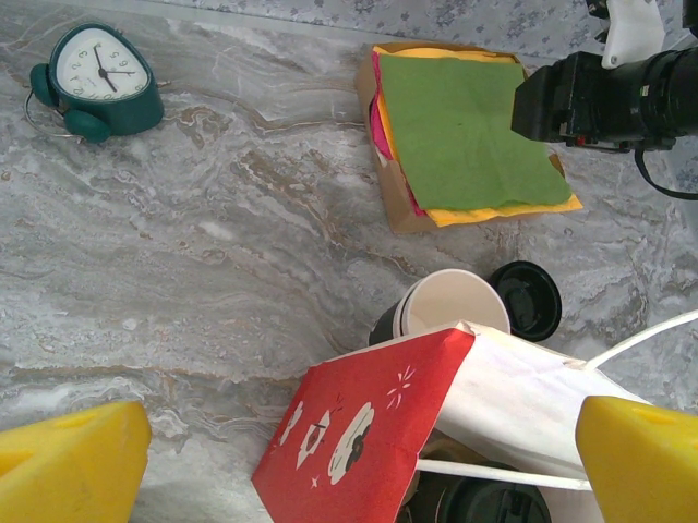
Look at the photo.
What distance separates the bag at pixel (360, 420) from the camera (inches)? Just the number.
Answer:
8.2
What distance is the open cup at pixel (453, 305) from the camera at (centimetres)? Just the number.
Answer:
33.6
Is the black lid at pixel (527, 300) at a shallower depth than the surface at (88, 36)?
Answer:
no
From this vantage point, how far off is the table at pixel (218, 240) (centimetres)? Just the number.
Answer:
41.5
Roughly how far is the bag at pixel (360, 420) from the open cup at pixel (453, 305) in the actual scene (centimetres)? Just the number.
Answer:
15.3
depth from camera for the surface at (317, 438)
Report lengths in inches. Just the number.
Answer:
10.1
